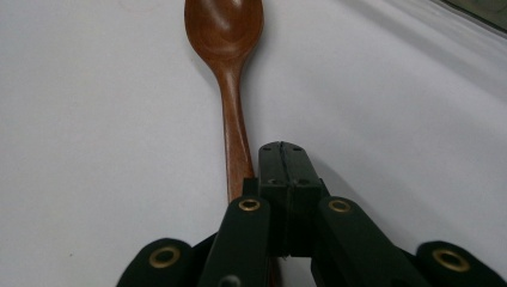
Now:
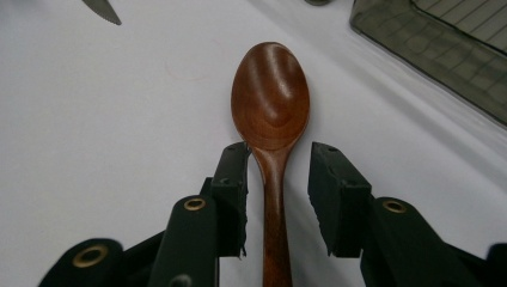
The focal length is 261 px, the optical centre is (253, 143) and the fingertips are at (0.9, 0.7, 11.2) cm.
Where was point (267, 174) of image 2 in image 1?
[224, 81]
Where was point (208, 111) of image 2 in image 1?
[166, 38]
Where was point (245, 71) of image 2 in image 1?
out of view
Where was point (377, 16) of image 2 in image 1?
out of view
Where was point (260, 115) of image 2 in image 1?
[216, 34]
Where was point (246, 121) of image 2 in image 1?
[202, 40]
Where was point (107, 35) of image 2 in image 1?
out of view
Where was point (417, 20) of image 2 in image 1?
out of view
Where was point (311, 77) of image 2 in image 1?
out of view
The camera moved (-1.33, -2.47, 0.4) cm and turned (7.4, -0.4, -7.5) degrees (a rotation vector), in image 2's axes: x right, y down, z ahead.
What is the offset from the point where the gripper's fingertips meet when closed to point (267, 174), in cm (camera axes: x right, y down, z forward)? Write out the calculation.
Match in image 1: (224, 81)
Lens distortion: small
Corrected for the turn = (224, 81) rotated by (-7.4, 0.4, 7.5) degrees = (232, 113)
Parallax in y = 113 - 174 = -61 px
Pixels from centre = 113 - 143 = -30 px
Depth = (focal length · move down - pixels from centre · move ahead) / parallax = (261 · (-2.47) - (-30) · 0.4) / (-61) = (-644.67 - (-12)) / (-61) = -632.67 / (-61) = 10.4 cm
Right of the camera = (x - centre x) · depth / focal length = (267 - 253) · 10.4 / 261 = 0.6 cm
Down from the camera = (y - centre y) · depth / focal length = (174 - 143) · 10.4 / 261 = 1.2 cm
Offset = (right, down, depth) - fingertips = (0.6, 1.2, 10.4) - (0.9, 0.7, 11.2) = (-0.3, 0.5, -0.8) cm
Would closing now pinch that exact spot? yes
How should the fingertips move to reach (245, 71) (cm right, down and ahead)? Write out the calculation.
Match in image 1: out of view, so can't triangulate
Depth by eye ≈ 13.5 cm
Right of the camera = (x - centre x) · depth / focal length = (245 - 253) · 13.5 / 261 = -0.4 cm
Down from the camera = (y - centre y) · depth / focal length = (71 - 143) · 13.5 / 261 = -3.7 cm
Offset = (right, down, depth) - fingertips = (-0.4, -3.7, 13.5) - (0.9, 0.7, 11.2) = (-1.3, -4.4, 2.3) cm
Would closing now pinch that exact spot? no
